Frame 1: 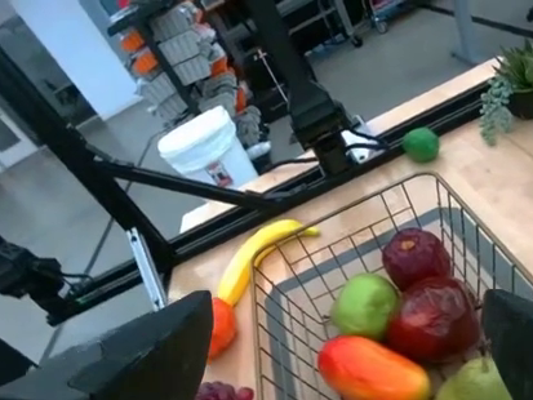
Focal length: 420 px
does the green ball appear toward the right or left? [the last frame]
right

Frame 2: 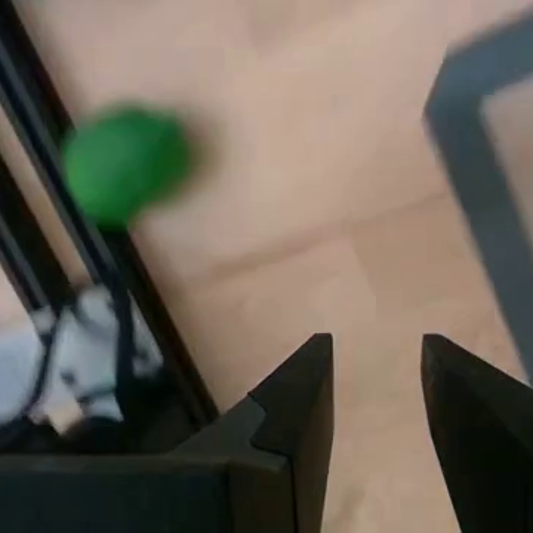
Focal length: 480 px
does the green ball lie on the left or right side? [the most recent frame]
left

